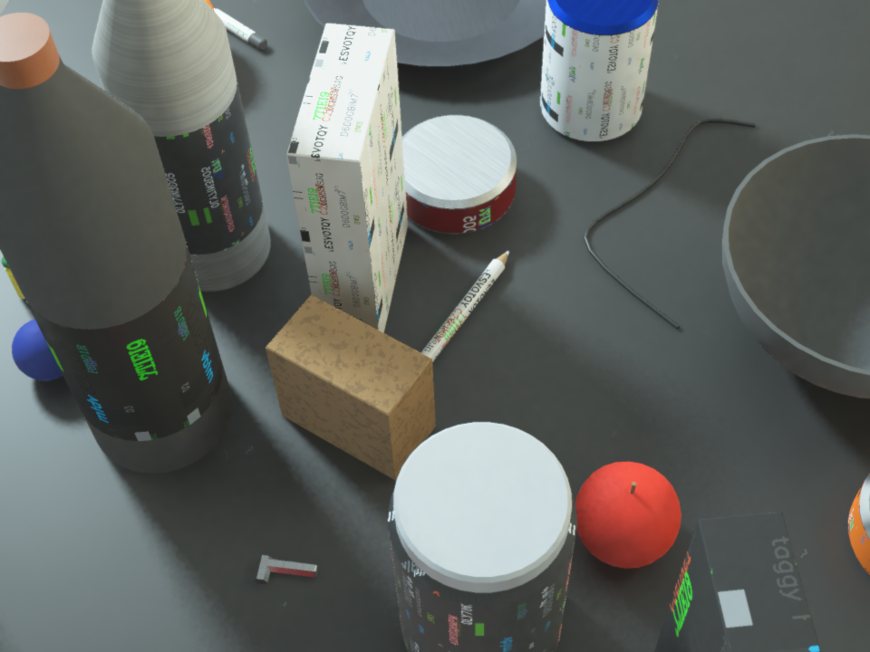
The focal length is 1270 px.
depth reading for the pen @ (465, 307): 0.82 m
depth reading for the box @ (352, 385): 0.71 m
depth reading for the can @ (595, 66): 0.85 m
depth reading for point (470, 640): 0.61 m
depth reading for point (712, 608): 0.53 m
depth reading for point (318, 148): 0.68 m
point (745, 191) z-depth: 0.79 m
